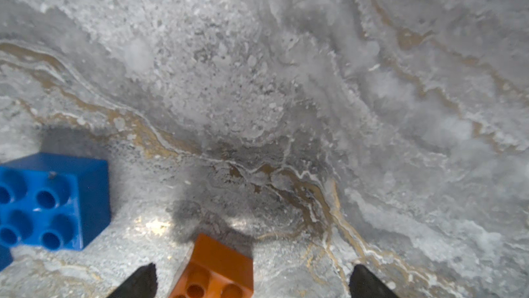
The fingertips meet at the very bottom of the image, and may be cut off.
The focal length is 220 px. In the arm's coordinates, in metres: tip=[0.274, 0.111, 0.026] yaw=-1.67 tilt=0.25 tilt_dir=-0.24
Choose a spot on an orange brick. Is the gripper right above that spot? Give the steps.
Orange brick: at (213, 289)
Where the gripper would land: (253, 250)
Error right in the image ≈ -0.018 m
Error up in the image ≈ -0.005 m
Image right, in the arm's axes = (cos(yaw), sin(yaw)) = (cos(-1.67), sin(-1.67)) = (-0.099, -0.995)
Image up, in the arm's axes = (-sin(yaw), cos(yaw)) = (0.995, -0.099)
Move = error right · image right + error up · image up = -0.018 · (-0.099, -0.995) + (-0.005) · (0.995, -0.099) = (-0.003, 0.018) m
New position = tip + move = (0.274, 0.111) + (-0.003, 0.018) = (0.271, 0.129) m
Length of the move = √((-0.003)² + 0.018²) = 0.018 m
Lined up (within 0.02 m)? 0.018 < 0.02, so yes
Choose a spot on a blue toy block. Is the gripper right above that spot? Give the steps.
Blue toy block: at (50, 194)
Where the gripper would land: (253, 250)
Error right in the image ≈ -0.080 m
Error up in the image ≈ 0.037 m
Image right, in the arm's axes = (cos(yaw), sin(yaw)) = (cos(-1.67), sin(-1.67)) = (-0.099, -0.995)
Image up, in the arm's axes = (-sin(yaw), cos(yaw)) = (0.995, -0.099)
Move = error right · image right + error up · image up = -0.080 · (-0.099, -0.995) + 0.037 · (0.995, -0.099) = (0.045, 0.076) m
New position = tip + move = (0.274, 0.111) + (0.045, 0.076) = (0.319, 0.187) m
Length of the move = √(0.045² + 0.076²) = 0.088 m
Lined up (within 0.02 m)? 0.088 ≥ 0.02, so no
